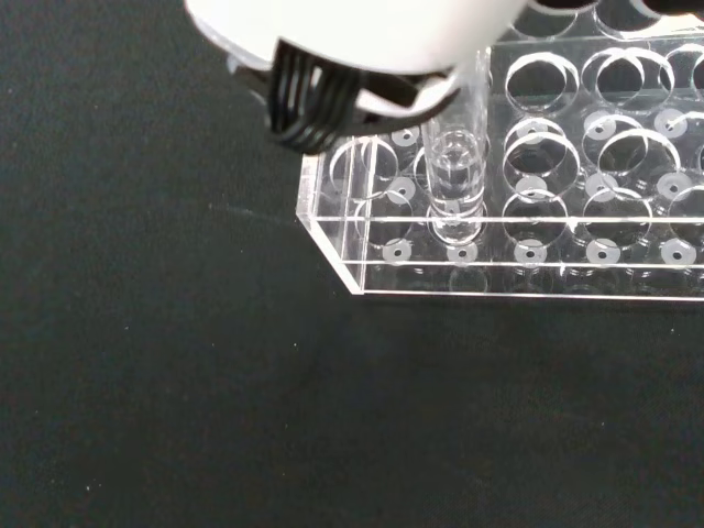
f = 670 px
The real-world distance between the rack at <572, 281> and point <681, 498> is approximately 77 mm.
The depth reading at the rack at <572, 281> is 240 mm.
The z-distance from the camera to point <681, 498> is 213 mm.
